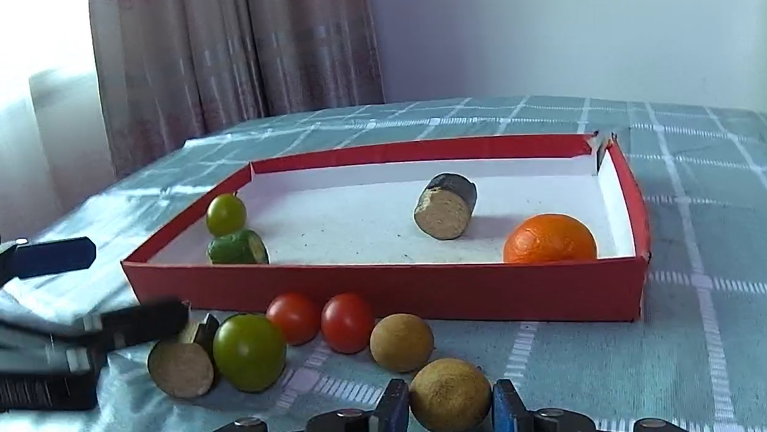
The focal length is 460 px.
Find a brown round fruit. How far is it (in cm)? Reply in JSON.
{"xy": [449, 394], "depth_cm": 13.5}
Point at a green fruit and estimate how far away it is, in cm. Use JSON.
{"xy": [249, 344], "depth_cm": 18.3}
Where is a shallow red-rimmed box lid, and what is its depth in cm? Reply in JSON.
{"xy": [604, 288], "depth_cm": 19.9}
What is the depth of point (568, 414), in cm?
9.9
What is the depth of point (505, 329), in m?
0.22
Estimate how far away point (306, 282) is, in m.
0.22
